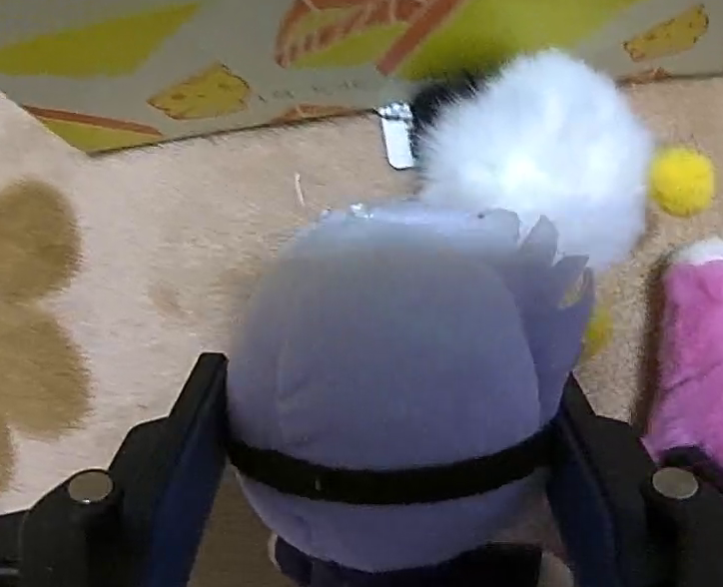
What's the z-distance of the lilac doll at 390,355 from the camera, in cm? 9 centimeters.
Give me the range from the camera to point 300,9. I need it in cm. 11 centimeters.
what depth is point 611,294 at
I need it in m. 0.16 meters.
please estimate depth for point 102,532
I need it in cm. 7 centimeters.
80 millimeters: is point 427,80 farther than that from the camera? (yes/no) Yes.
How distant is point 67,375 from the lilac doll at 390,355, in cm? 12 centimeters.
